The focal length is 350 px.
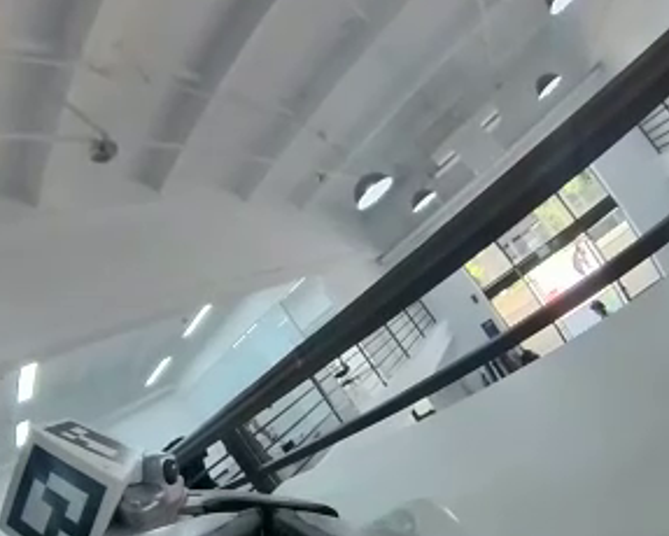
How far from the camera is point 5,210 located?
96.31 inches

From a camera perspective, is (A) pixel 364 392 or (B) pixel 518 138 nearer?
(A) pixel 364 392

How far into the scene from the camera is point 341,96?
16.567ft

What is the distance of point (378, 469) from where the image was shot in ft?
1.774

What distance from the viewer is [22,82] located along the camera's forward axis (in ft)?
6.677

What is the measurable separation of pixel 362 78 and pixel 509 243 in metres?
4.958

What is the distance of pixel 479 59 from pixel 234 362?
7070 millimetres

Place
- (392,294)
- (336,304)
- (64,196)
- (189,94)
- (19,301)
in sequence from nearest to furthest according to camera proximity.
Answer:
(392,294), (19,301), (64,196), (189,94), (336,304)

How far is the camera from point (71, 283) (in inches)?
105.72

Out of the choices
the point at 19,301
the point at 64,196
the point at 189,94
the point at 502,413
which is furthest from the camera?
the point at 189,94

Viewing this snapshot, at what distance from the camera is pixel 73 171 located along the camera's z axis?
3030mm

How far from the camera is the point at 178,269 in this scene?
12.440ft

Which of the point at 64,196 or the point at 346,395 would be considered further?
the point at 346,395

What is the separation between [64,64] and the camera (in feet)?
6.065

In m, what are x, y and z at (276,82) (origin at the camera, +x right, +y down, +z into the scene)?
(-0.651, -2.323, 4.266)

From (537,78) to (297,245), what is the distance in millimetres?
5612

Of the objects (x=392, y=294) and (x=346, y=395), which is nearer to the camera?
(x=392, y=294)

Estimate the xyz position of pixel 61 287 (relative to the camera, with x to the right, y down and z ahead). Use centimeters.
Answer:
(-240.2, 7.3, 258.4)

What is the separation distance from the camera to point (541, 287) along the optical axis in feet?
24.041

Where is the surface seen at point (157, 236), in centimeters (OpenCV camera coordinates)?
(-201.4, -42.9, 379.2)

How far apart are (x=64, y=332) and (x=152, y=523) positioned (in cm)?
314.8

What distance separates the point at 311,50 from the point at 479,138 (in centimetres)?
387.5

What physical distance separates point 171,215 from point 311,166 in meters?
2.651
